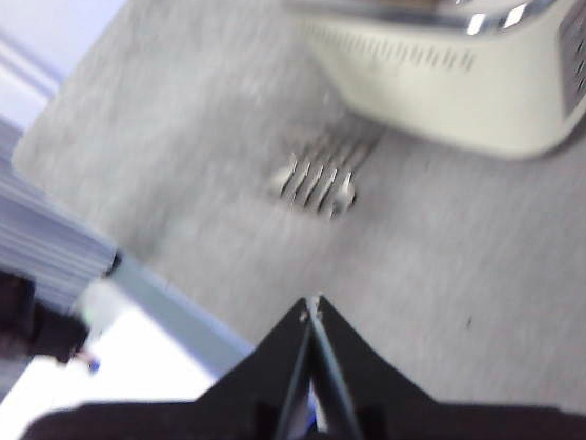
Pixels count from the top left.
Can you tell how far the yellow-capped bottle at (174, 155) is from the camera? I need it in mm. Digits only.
not in this picture
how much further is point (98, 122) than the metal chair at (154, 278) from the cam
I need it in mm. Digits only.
no metal chair in this image
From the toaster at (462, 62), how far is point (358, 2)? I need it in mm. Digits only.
89
